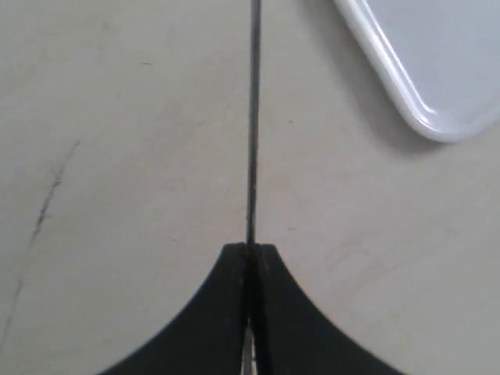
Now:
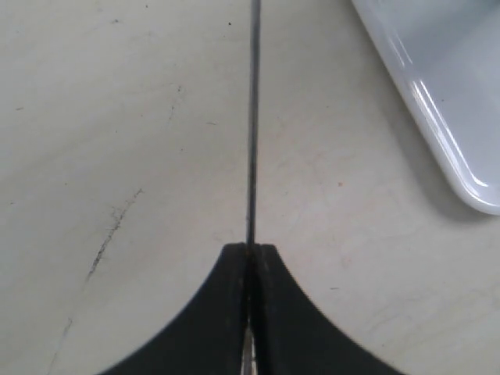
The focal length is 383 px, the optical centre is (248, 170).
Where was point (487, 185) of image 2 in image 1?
[436, 112]
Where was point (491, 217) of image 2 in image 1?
[442, 145]
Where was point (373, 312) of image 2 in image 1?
[327, 247]
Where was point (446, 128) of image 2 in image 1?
[394, 56]
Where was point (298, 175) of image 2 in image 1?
[245, 116]
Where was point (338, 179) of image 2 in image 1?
[287, 117]
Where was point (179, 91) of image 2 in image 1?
[109, 31]
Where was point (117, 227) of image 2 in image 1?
[58, 184]
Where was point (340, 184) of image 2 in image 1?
[289, 123]
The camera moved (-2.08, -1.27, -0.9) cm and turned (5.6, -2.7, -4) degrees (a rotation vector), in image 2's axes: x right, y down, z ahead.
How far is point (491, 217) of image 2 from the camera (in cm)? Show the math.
Match in image 1: (442, 145)
Lens distortion: small
Corrected for the turn = (442, 145) rotated by (-5.6, 2.7, 4) degrees = (465, 197)
Disparity in x = 465 - 491 = -26 px
Pixels from centre = 465 - 248 = 217 px
Depth = (focal length · move right - pixels from centre · move ahead) / disparity = (383 · (-2.08) - 217 · (-0.9)) / (-26) = (-796.64 - (-195.3)) / (-26) = -601.34 / (-26) = 23.1 cm
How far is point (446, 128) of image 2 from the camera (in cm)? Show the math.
Match in image 1: (394, 56)
Lens distortion: small
Corrected for the turn = (394, 56) rotated by (-5.6, 2.7, 4) degrees = (418, 105)
Disparity in x = 418 - 446 = -28 px
Pixels from centre = 418 - 248 = 170 px
Depth = (focal length · move right - pixels from centre · move ahead) / disparity = (383 · (-2.08) - 170 · (-0.9)) / (-28) = (-796.64 - (-153)) / (-28) = -643.64 / (-28) = 23.0 cm
